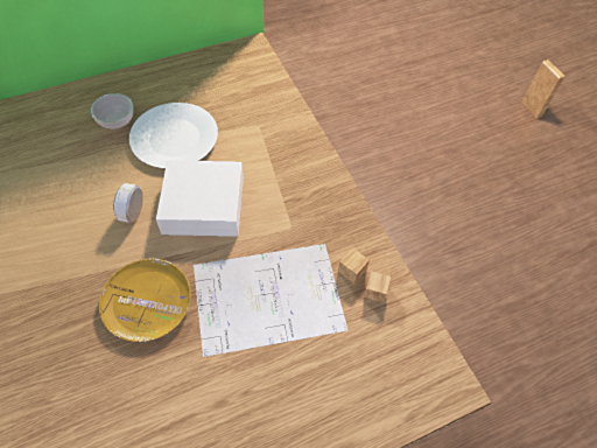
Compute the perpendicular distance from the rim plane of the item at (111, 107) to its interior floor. 4.3 cm.
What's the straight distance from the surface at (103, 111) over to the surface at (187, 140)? 24.4 cm.
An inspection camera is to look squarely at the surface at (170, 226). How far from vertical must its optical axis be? 90 degrees.
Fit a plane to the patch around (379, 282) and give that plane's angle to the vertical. 90 degrees.
